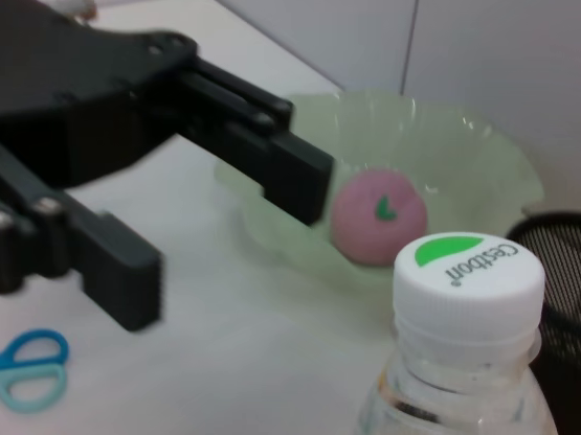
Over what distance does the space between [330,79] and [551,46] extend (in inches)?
10.64

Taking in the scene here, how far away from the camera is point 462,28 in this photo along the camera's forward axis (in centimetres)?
48.3

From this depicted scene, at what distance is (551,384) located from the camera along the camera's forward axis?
28.8 centimetres

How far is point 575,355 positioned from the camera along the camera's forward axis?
273 mm

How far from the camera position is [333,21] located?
24.61 inches

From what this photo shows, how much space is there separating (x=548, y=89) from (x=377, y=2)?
7.44 inches

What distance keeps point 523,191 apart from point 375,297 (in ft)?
0.406

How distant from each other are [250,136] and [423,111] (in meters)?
0.339

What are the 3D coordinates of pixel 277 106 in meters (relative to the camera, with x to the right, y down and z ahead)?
(-0.004, -0.033, 0.190)

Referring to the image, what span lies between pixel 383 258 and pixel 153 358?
6.33 inches

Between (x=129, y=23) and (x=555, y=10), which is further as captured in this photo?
(x=129, y=23)

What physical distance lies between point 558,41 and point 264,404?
29.4 cm

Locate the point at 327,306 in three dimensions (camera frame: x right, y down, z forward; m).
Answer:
(0.024, 0.058, 0.406)

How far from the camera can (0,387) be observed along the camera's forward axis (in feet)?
1.126

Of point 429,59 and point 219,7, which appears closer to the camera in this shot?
point 429,59

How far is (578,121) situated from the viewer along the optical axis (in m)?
0.420

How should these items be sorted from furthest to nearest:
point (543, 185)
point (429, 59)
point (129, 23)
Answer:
point (129, 23)
point (429, 59)
point (543, 185)

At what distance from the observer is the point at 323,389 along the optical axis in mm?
356

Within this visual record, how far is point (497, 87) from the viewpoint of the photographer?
47.1 centimetres

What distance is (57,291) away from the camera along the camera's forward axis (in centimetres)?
40.5

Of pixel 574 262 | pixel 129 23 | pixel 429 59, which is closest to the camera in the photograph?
pixel 574 262

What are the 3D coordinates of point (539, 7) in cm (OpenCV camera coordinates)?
(16.2, -13.6, 42.0)

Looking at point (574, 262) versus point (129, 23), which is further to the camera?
point (129, 23)
